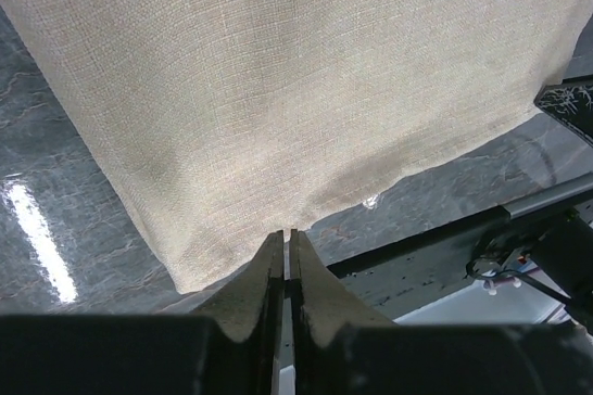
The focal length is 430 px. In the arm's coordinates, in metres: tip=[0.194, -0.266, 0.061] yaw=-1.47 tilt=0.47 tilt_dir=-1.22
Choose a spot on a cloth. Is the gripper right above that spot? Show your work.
Cloth: at (254, 77)
Spot straight below the gripper: (232, 154)
Offset right in the picture ≈ 0.013 m
Offset up in the picture ≈ 0.035 m
Picture right, in the arm's axes = (cos(yaw), sin(yaw)) = (cos(-1.47), sin(-1.47)) = (0.101, -0.995)
Picture up, in the arm's axes = (-sin(yaw), cos(yaw)) = (0.995, 0.101)
Move = offset right * picture right + offset up * picture up = 0.013 * (0.101, -0.995) + 0.035 * (0.995, 0.101) = (0.036, -0.009) m
Goal = tip + move = (0.194, -0.266) + (0.036, -0.009) = (0.230, -0.275) m
Distance to move = sqrt(0.036^2 + (-0.009)^2) = 0.037 m
Lined up (within 0.02 m)? 0.037 >= 0.02, so no
